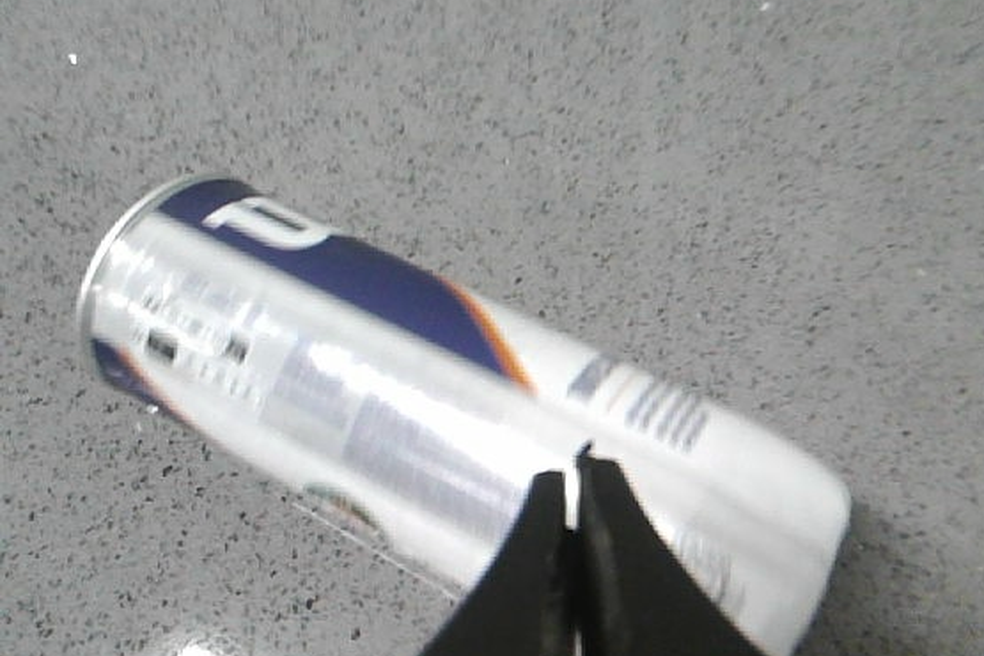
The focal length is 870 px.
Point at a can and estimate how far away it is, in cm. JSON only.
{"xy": [403, 399], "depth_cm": 18.4}
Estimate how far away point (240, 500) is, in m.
0.283
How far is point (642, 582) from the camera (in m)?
0.083
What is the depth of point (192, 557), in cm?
27.5
